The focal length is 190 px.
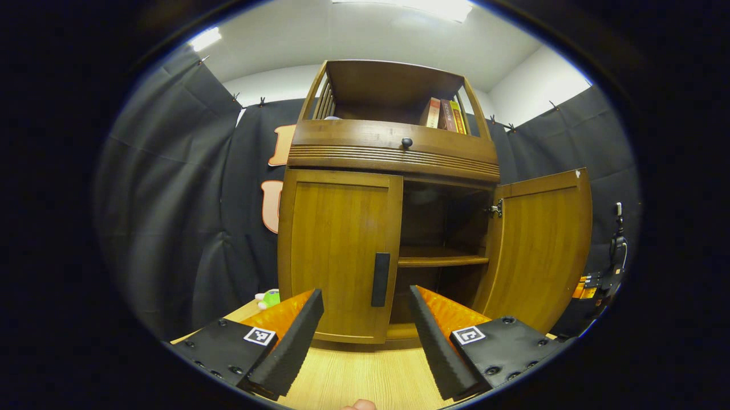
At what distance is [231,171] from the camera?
0.842m

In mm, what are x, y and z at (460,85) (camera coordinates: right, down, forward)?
(422, -608, 529)

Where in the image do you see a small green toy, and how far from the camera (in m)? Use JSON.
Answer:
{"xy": [269, 297], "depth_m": 0.572}

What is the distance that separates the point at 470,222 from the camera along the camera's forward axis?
53.2 cm

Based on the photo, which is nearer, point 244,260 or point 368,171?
point 368,171

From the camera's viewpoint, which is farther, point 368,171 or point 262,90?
point 262,90

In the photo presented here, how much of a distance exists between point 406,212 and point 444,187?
0.311 meters

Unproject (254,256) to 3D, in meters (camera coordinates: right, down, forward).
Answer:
(-0.652, 0.325, 0.925)

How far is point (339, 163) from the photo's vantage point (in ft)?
1.302

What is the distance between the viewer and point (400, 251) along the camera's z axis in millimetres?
545

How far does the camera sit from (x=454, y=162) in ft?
1.304

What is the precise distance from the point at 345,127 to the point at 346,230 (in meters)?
0.284

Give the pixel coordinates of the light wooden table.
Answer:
(365, 376)

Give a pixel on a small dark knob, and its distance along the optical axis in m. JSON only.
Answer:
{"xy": [406, 142], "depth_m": 0.388}

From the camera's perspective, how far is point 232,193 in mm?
849

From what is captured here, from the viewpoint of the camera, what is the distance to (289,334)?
0.232ft

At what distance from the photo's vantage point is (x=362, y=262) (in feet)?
1.277

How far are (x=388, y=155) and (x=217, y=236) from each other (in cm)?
97.2

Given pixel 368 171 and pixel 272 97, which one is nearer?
pixel 368 171

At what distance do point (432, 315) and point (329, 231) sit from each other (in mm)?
320
